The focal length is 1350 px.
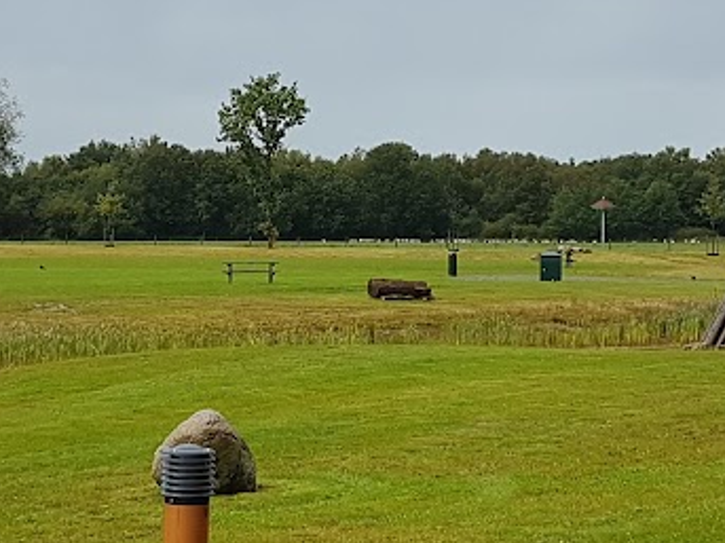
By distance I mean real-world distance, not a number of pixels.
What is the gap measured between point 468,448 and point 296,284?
35498 mm

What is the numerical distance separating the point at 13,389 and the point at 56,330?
829 centimetres

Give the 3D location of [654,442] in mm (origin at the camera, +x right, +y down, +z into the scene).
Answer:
(3039, 1781, 14264)

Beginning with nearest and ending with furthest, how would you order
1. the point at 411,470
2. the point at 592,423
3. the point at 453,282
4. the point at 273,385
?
the point at 411,470
the point at 592,423
the point at 273,385
the point at 453,282

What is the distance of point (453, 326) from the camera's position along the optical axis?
32.2 m

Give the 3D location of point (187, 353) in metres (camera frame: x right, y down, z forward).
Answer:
(-3.05, 1.43, 23.58)

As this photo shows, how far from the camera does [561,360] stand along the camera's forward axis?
2260 cm

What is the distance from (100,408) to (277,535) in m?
8.58

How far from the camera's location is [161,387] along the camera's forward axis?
64.5ft

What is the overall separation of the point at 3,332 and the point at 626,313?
1597cm

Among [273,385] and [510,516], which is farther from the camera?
[273,385]

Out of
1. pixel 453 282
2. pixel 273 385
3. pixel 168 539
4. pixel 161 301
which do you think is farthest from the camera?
pixel 453 282

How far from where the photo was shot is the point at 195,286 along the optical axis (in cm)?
4681

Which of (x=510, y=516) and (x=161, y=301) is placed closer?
(x=510, y=516)

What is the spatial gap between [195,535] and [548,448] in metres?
9.93

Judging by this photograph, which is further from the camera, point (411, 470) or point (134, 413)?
point (134, 413)

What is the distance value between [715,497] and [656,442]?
3225 mm

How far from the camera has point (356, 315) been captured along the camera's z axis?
33.7 m

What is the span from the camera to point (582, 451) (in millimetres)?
13797

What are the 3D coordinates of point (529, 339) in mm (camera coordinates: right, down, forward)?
(3694, 1493, 30148)

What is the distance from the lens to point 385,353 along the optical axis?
918 inches

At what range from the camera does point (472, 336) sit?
3047 centimetres

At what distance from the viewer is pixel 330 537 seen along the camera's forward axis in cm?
994
